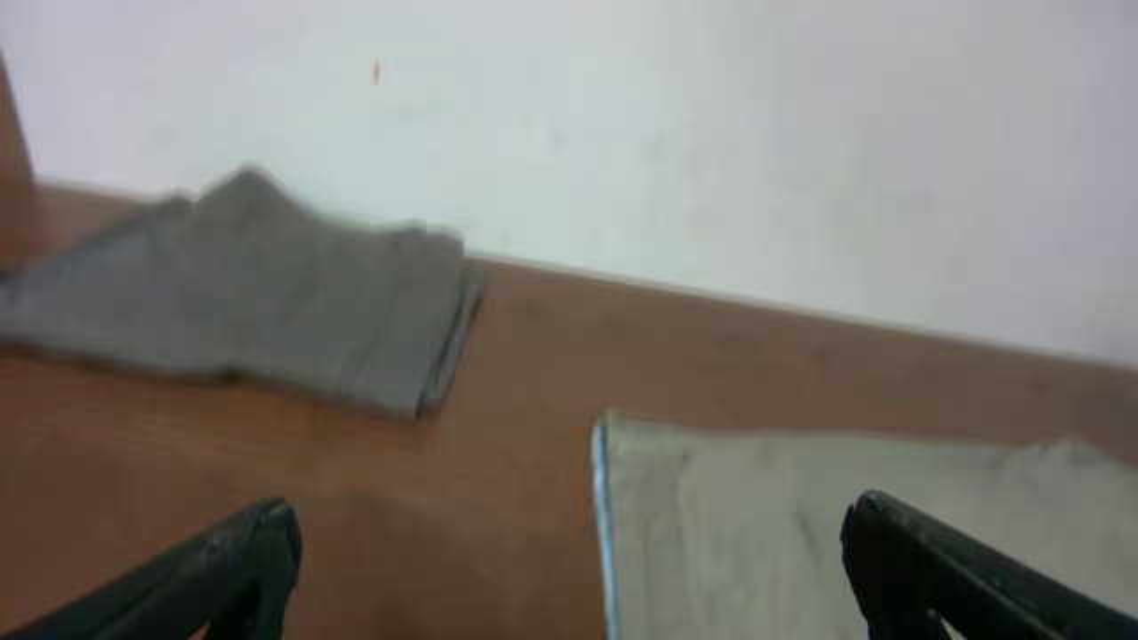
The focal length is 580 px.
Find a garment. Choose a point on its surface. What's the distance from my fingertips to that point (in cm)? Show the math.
Where the fingertips would meet: pixel (567, 525), depth ~ 9.5 cm
Garment: pixel (226, 285), depth ~ 43.0 cm
Ahead = object depth - fingertip depth = 43.0 - 9.5 = 33.5 cm
Right of the fingertips ~ -25.9 cm
Down from the fingertips ~ -6.1 cm
Straight-line distance = sqrt(ahead**2 + right**2 + down**2) = sqrt(33.5**2 + (-25.9)**2 + (-6.1)**2) = 42.8 cm
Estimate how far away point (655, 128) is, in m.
0.55
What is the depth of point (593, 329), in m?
0.53
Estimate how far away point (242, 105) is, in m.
0.56
